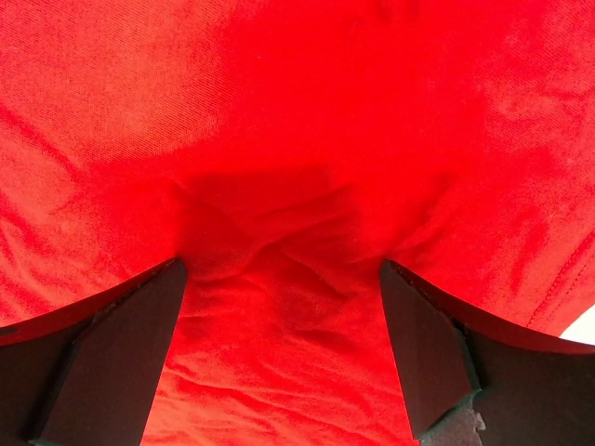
Report the depth value at the spot at [480, 59]. (in inches) Reply in plain English.
It's about 4.2 inches away.

In this photo, does the spot at [516, 150] lie less than 10 inches from the point the shot was taken from?
yes

Tell which is farther away: the spot at [38, 72] or the spot at [523, 346]. Reply in plain English.
The spot at [38, 72], I'd say.

How far is the spot at [136, 154] from me, looking through this camera (inches)? Reply in plain English.
Roughly 4.7 inches from the viewpoint.

In the actual world, the spot at [313, 126] is how far from the spot at [480, 59] (inches)? Reply in plain English.
Straight line: 2.1 inches.

I want to know how far the spot at [14, 181] is from the camera. (in inches) Reply in plain English.
The depth is 4.9 inches.

